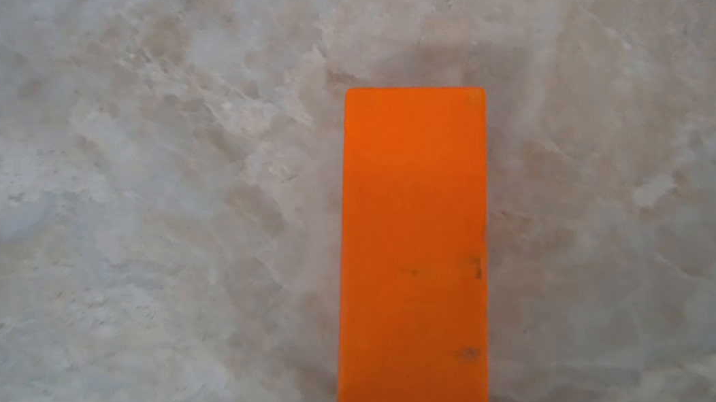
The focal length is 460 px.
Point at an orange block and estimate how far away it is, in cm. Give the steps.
Location: (414, 332)
Edge pixels: (339, 319), (486, 320)
Apparent span = √((486 − 339)² + (320 − 319)²) = 147 px
True span ≈ 3.1 cm
Depth = focal length × true span / apparent span = 460 × 3.1 / 147 = 9.7 cm
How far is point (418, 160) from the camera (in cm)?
9.8
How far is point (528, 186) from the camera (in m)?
0.113
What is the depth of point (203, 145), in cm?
11.9
